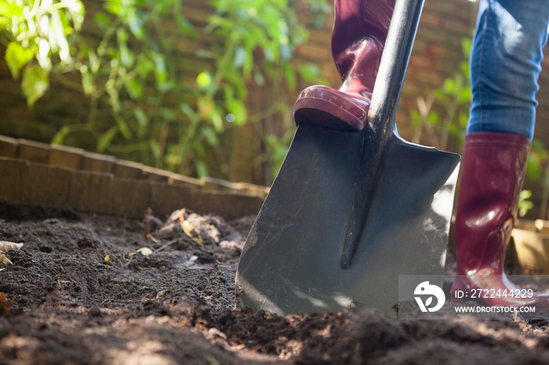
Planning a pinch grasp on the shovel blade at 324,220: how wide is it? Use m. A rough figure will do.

0.3 m

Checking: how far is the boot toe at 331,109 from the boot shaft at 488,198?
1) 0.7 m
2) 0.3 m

2) 0.3 m

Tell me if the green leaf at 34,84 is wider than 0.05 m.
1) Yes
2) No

1) Yes

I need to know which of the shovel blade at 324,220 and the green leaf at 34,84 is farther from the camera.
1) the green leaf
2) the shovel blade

1) the green leaf

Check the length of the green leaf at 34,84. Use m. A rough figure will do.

0.1 m

